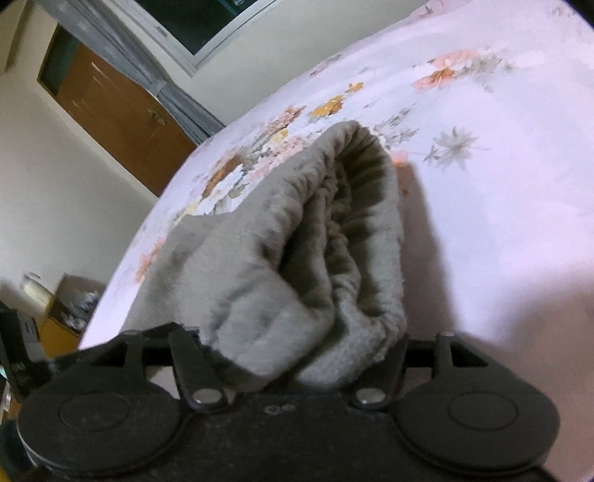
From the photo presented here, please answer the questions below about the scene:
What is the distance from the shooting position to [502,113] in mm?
167

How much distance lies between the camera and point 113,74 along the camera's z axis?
1488 mm

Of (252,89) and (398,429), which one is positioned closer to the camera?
(398,429)

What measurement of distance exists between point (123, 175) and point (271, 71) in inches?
69.26

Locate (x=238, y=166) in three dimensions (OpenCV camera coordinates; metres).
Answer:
(-0.108, -0.178, 0.543)

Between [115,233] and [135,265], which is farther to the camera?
[115,233]

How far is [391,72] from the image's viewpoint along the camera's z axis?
36.7cm

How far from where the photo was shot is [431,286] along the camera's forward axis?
14.8 centimetres

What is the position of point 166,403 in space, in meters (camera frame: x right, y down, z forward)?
(-0.028, 0.033, 0.050)

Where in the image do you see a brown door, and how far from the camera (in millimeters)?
(111, 122), 1851 millimeters

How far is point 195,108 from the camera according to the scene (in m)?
1.645

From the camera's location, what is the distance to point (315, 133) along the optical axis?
39.1 centimetres

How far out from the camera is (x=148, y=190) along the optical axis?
243.9 centimetres

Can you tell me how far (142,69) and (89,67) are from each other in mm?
708

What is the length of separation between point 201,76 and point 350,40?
39.88 inches

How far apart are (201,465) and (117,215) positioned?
2.701m

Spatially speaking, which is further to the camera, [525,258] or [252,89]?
[252,89]

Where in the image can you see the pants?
(334, 241)

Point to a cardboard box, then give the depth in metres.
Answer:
(70, 308), 1.413 metres

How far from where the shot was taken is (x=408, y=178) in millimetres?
210
